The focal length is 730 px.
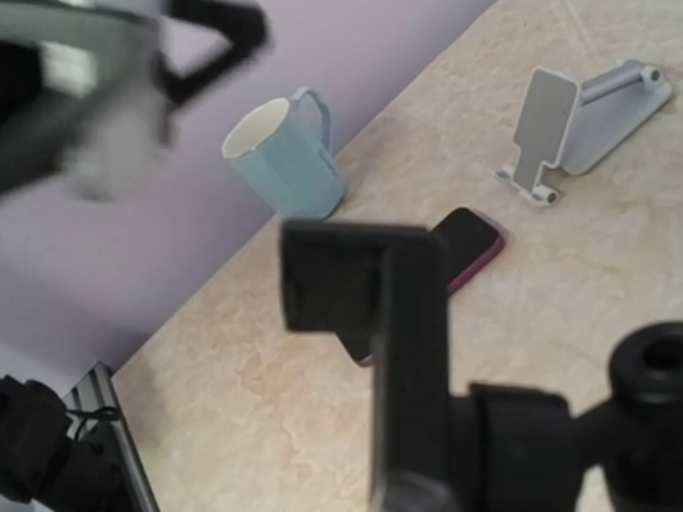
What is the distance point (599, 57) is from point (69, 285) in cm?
58.7

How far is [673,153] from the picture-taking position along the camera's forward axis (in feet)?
1.633

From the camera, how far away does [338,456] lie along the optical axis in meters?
0.496

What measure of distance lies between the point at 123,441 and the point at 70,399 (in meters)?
0.168

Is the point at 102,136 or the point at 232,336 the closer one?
the point at 102,136

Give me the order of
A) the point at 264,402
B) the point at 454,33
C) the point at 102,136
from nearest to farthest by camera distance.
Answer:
the point at 102,136 < the point at 264,402 < the point at 454,33

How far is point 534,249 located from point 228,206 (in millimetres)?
404

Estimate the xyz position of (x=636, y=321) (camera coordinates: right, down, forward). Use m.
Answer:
(0.179, 0.039, 0.425)

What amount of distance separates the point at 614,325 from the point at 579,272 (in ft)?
0.188

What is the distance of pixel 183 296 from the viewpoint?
0.831 m

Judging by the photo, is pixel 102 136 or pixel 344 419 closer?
pixel 102 136

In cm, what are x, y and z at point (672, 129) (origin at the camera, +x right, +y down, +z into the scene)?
(24.7, -9.5, 51.4)

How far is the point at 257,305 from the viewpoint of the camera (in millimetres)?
692

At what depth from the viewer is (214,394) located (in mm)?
635

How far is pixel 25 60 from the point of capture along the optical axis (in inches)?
8.01

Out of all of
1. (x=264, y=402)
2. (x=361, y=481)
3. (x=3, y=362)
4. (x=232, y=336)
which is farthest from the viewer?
(x=3, y=362)

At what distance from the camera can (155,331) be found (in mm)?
829

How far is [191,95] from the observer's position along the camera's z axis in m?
0.222

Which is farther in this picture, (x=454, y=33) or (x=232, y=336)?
(x=454, y=33)

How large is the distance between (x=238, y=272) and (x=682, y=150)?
0.449 meters

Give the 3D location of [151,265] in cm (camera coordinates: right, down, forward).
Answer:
(-21.3, 1.0, 80.1)

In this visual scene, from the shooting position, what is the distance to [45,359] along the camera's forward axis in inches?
30.83

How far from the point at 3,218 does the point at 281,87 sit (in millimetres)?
331
